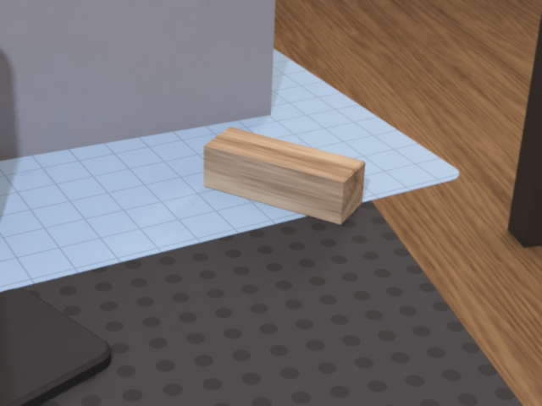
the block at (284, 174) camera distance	61.4 cm
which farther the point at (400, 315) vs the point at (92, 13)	the point at (92, 13)
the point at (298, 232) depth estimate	60.4 cm
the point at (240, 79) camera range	71.6 cm
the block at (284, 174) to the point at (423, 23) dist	288.3 cm
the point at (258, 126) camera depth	72.2 cm
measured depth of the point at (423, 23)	341.0 cm
